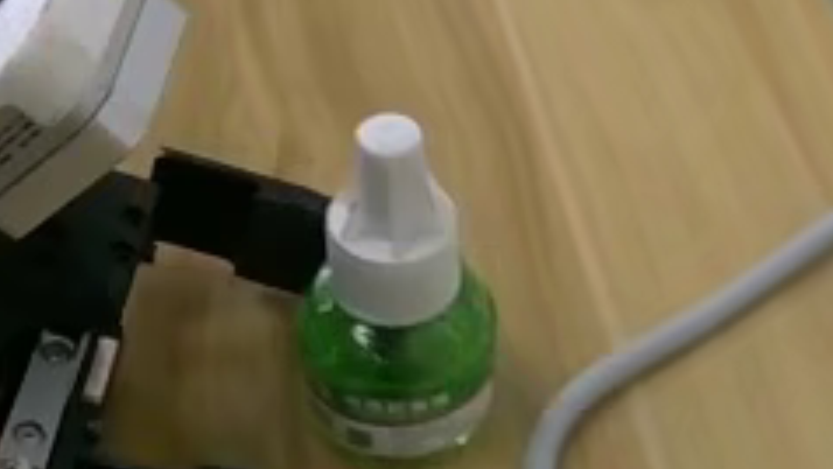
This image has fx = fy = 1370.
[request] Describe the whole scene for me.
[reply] A small bottle of green liquid with a white cap stands on a light wood-grain surface, touching or close to a black gripper part. Black and metal hardware and a white casing fill the left side. A grey cable curves across the lower right.
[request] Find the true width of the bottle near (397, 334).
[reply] Roughly 0.038 meters.
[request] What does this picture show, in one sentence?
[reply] A close view of a green bottle with a white cap on a wooden surface, with black gripper hardware on the left and a grey cable on the right.
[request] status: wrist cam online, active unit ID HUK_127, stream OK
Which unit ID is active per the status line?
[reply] HUK_127
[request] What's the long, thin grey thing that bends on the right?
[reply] A cable
